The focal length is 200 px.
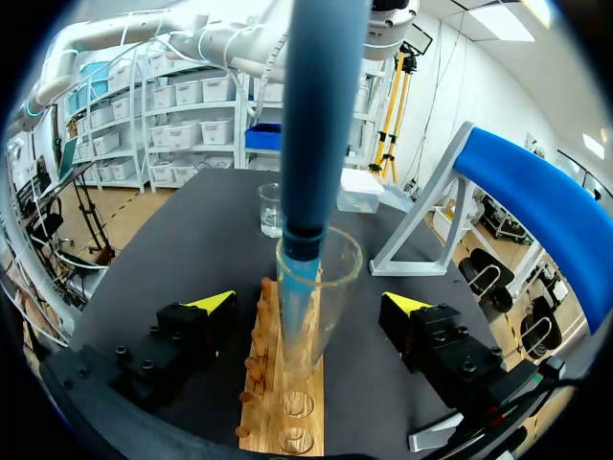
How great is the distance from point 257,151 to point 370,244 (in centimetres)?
153.4

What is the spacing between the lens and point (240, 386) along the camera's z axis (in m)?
0.154

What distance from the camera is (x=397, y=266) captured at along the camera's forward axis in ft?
1.058

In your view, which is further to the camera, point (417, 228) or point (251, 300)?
point (417, 228)

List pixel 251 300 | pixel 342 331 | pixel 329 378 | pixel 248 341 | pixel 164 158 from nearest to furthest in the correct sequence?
pixel 329 378 < pixel 248 341 < pixel 342 331 < pixel 251 300 < pixel 164 158

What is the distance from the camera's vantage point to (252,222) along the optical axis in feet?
1.307

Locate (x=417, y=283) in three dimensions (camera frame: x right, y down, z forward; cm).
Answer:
(18.8, 10.4, 31.1)

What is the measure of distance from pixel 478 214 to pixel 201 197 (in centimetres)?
309.9

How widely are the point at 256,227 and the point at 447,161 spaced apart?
347 mm

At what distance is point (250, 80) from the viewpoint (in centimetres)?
136.0

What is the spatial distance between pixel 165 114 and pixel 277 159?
5.258 feet

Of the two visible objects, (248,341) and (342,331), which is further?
(342,331)

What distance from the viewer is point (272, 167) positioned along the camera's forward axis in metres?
1.936

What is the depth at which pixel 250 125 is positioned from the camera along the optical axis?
5.743 ft

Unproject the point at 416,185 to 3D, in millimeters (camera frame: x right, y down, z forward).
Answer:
(1387, -509, 2372)

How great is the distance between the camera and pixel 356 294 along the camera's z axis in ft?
0.929

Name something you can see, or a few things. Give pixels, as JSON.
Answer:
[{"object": "test tube", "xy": [321, 278]}]

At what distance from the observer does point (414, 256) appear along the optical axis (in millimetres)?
374
